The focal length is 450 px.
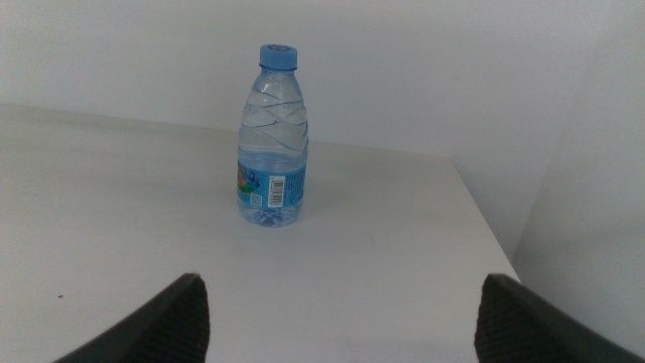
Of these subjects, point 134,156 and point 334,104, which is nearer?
point 134,156

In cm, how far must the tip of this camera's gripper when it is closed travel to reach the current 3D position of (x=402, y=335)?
24.4

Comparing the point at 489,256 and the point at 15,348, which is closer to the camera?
the point at 15,348

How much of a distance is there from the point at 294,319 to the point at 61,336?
0.516ft

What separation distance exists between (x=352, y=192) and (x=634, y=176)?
30.6cm

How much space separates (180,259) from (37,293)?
0.346 ft

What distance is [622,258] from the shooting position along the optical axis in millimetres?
501

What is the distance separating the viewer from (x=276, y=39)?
0.59 m

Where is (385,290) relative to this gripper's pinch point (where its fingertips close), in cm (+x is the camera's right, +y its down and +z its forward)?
(5.2, 5.8, 26.7)

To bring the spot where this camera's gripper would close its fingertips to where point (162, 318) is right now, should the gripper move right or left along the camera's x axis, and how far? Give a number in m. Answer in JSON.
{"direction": "left", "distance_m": 0.038}

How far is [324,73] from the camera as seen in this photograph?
1.995ft

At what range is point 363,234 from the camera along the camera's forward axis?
0.46m

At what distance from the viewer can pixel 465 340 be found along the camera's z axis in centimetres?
34.5

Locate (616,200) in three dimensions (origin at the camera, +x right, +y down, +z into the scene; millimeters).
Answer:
(341, 19, 519)

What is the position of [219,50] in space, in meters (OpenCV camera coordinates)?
(-0.125, -0.172, 0.590)

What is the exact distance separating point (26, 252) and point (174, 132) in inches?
11.67

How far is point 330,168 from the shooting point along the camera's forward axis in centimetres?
59.5

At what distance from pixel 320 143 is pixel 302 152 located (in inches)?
8.86

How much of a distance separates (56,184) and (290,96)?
26.5 centimetres

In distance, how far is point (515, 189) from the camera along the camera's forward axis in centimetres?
68.8

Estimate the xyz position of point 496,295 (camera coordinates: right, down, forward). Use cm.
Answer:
(4.2, 2.6, 10.6)

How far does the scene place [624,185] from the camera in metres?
0.51

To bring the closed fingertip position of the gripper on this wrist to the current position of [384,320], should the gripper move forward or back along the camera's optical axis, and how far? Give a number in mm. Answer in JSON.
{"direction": "forward", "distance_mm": 236}

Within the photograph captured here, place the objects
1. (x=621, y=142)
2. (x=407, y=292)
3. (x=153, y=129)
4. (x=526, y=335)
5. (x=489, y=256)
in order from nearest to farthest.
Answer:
(x=526, y=335) → (x=407, y=292) → (x=489, y=256) → (x=621, y=142) → (x=153, y=129)

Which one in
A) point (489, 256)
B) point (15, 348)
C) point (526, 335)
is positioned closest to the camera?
point (526, 335)

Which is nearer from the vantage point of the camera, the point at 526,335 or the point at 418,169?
the point at 526,335

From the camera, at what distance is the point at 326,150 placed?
650mm
